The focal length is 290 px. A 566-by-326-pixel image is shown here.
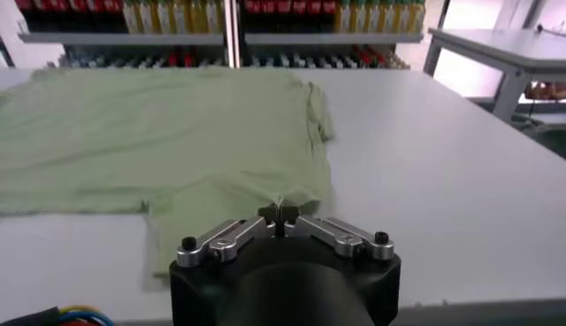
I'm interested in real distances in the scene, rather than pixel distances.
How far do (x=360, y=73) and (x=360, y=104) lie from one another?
172 millimetres

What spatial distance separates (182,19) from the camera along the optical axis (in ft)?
4.38

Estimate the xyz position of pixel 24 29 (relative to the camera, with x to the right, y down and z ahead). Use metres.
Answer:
(-1.175, -0.611, 1.308)

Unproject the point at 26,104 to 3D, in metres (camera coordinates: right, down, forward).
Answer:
(-0.444, -0.104, 0.496)

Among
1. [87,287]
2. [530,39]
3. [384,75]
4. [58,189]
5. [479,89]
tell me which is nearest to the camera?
[87,287]

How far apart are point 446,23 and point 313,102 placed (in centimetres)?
201.1

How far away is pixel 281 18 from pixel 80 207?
133.1 cm

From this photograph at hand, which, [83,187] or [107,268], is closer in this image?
[107,268]

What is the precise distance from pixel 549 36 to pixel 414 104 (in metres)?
1.07

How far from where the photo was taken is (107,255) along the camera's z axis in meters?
0.25

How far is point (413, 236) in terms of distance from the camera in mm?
277

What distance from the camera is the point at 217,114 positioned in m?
0.48

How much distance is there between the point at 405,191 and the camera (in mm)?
335

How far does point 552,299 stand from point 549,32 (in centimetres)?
149.5

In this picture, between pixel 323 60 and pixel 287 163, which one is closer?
pixel 287 163

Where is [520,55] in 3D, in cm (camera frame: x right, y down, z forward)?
(71.0, -33.6, 88.1)

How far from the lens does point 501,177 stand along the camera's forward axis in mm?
359

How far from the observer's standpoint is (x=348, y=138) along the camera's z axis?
436mm

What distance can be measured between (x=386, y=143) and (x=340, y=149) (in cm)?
7.3

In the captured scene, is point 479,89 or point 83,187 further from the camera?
point 479,89

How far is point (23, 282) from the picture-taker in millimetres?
225

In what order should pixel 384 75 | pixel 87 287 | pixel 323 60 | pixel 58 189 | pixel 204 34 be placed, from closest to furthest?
1. pixel 87 287
2. pixel 58 189
3. pixel 384 75
4. pixel 204 34
5. pixel 323 60

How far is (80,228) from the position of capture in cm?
27.2
